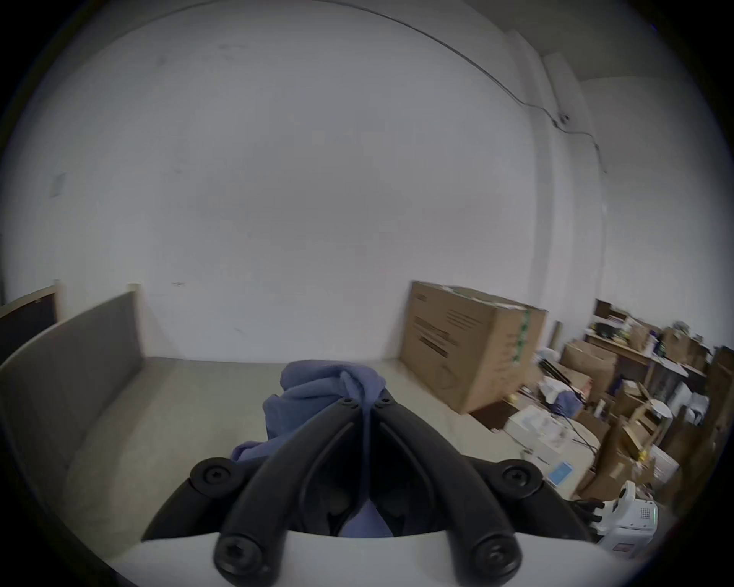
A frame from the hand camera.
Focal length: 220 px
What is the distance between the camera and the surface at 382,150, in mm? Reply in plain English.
1041 millimetres from the camera.
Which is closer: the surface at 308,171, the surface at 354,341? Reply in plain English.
The surface at 308,171 sits closer.
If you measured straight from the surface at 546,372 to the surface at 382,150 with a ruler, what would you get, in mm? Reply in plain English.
Estimated: 1774 millimetres.
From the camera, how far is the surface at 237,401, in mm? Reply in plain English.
I'd estimate 688 millimetres.
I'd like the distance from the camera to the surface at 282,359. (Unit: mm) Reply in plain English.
Looks like 1069 millimetres.
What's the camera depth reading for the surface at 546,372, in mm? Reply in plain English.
1099 millimetres or so.
